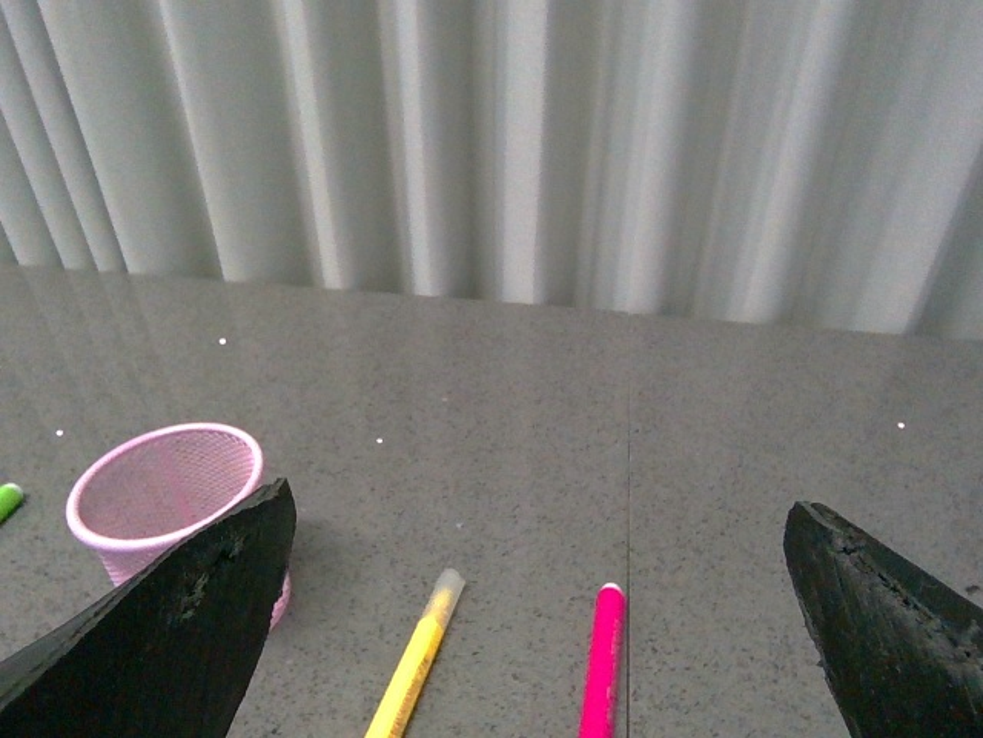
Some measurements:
Q: Moving sideways, through which edge could the pink cup leave the frame after the shorter trip: left or right?
A: Left.
Q: For someone being photographed and looking back at this camera, is the pink cup on their right or left?
A: Right.
